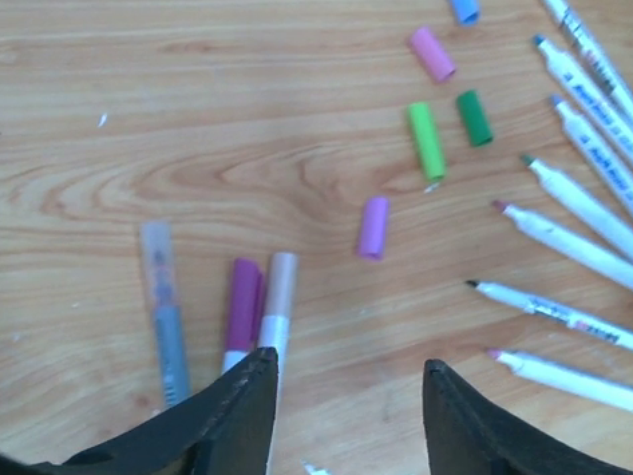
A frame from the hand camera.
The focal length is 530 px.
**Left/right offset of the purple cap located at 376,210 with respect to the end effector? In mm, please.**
Around 11 millimeters right.

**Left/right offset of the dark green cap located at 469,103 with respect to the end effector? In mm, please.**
Around 63 millimeters right.

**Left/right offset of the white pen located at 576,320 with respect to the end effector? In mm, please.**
Around 122 millimeters right.

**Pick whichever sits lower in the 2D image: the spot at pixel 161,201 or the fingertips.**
In the 2D image, the fingertips appear lower than the spot at pixel 161,201.

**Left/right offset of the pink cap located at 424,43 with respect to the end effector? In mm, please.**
Around 37 millimeters right.

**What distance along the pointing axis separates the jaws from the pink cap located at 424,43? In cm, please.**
Approximately 21.7 centimeters.

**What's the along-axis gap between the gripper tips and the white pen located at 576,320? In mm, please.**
Still 97 millimeters.

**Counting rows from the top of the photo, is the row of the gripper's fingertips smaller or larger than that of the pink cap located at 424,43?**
The row number is larger for the gripper's fingertips.

